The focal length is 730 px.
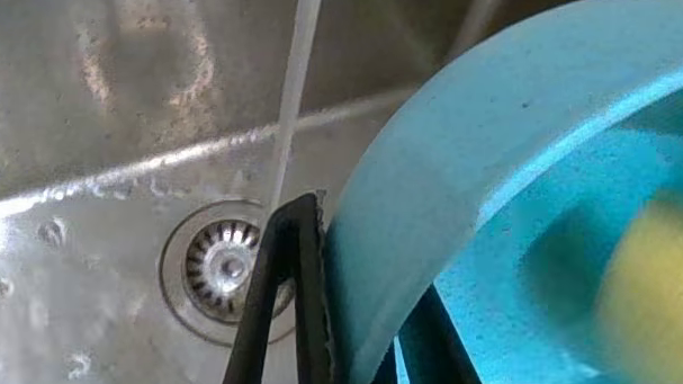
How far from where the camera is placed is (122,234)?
514 mm

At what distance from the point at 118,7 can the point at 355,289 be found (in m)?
0.360

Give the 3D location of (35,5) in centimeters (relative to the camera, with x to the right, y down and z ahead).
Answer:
(-16.5, -10.1, 38.9)

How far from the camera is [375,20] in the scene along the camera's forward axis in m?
0.523

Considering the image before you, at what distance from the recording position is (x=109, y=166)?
0.525 metres

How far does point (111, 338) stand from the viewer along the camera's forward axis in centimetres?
47.6

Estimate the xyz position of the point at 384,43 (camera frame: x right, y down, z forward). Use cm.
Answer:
(2.9, -10.6, 54.8)

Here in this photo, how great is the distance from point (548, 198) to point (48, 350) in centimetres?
39.6

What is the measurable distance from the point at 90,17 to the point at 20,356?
0.221 meters

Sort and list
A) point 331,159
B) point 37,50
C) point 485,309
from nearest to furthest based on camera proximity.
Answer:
1. point 485,309
2. point 37,50
3. point 331,159

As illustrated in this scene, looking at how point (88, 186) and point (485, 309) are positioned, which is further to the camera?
point (88, 186)

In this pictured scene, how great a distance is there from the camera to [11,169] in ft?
1.584

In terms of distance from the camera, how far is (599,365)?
0.170 metres

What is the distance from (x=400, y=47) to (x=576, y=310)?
1.364 ft

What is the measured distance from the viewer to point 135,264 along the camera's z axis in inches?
19.90

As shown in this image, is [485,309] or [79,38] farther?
[79,38]

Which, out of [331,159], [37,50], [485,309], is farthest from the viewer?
[331,159]

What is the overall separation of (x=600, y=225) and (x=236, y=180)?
41.7 centimetres

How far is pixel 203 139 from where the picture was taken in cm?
55.0

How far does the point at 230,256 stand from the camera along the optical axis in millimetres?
521

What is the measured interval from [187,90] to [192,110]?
2.3cm

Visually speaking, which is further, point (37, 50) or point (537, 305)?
point (37, 50)

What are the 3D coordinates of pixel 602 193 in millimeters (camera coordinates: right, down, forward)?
(54, 1, 161)
